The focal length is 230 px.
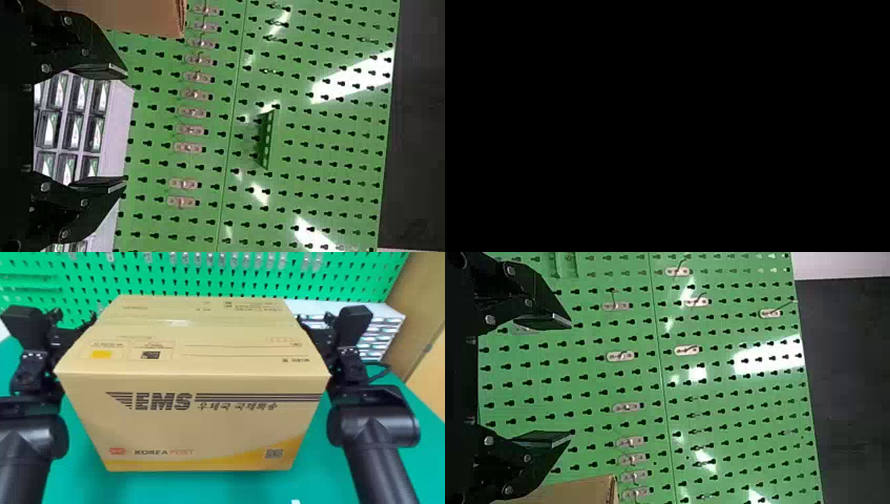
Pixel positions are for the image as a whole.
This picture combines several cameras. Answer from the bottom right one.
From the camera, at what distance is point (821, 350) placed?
174.3cm

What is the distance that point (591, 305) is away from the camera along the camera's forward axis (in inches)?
28.49

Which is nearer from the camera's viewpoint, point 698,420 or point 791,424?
point 698,420

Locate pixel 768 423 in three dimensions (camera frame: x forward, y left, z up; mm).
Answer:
(810, -365, -158)

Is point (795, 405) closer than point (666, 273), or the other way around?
point (666, 273)

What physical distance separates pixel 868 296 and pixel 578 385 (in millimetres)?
2375

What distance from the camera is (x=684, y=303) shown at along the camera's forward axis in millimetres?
775

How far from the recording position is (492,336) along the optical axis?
26.50 inches

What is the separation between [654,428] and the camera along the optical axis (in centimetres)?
74.2

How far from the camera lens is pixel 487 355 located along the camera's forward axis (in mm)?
668

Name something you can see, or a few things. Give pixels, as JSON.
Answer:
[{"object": "box", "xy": [575, 490]}]

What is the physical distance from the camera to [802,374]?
84.1 cm

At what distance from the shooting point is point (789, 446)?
0.82 meters

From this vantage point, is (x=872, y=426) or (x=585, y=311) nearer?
(x=585, y=311)

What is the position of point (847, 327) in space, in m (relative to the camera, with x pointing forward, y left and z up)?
(1.807, -1.455, 0.423)

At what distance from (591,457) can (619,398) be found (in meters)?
0.20

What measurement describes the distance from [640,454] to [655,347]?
0.35m
